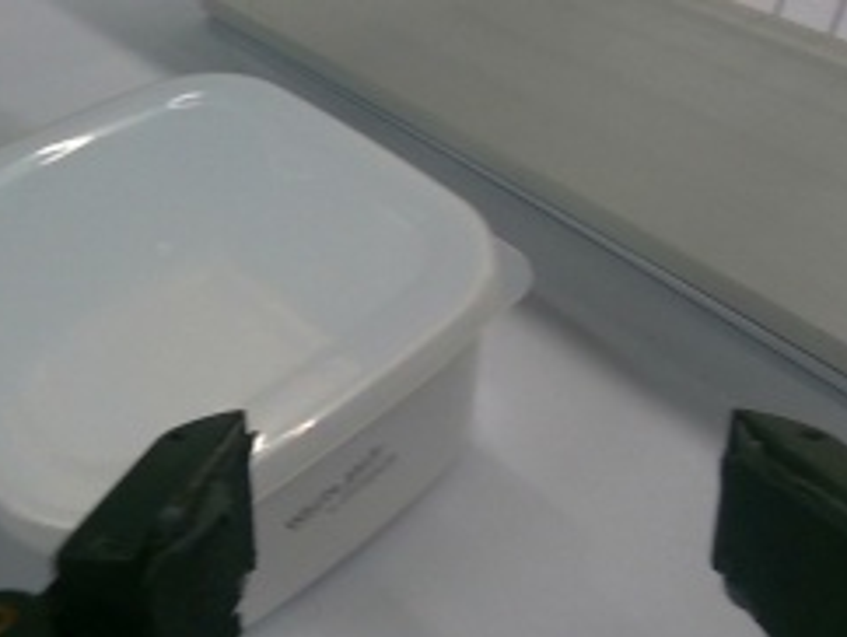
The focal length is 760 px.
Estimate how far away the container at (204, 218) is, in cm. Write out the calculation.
Real size ≈ 12.7 cm
Opposite edges: (67, 120), (366, 538)
Size in pixels = √((366 − 67)² + (538 − 120)²) = 514 px
Distance = focal length × real size / size in pixels = 760 × 12.7 / 514 = 18.8 cm
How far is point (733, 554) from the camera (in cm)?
9.6
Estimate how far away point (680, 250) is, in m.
0.231
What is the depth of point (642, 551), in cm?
18.8
